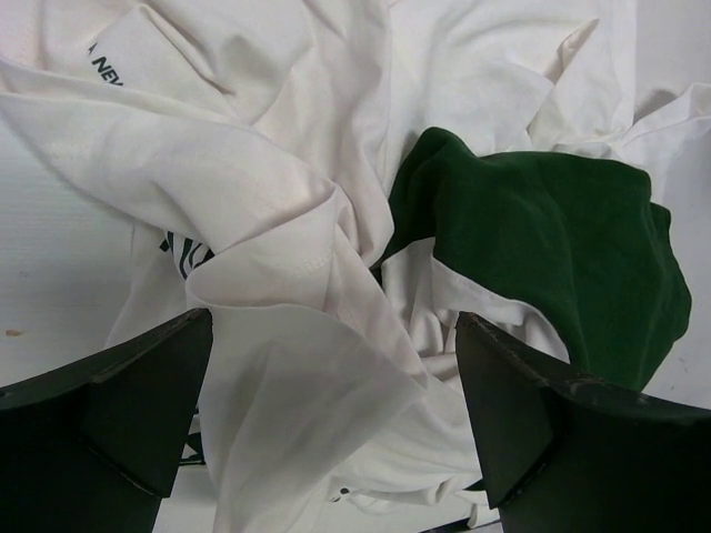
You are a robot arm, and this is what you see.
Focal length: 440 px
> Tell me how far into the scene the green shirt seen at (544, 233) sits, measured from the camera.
223 mm
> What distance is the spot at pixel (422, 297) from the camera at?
231 mm
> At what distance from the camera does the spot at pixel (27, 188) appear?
189 mm
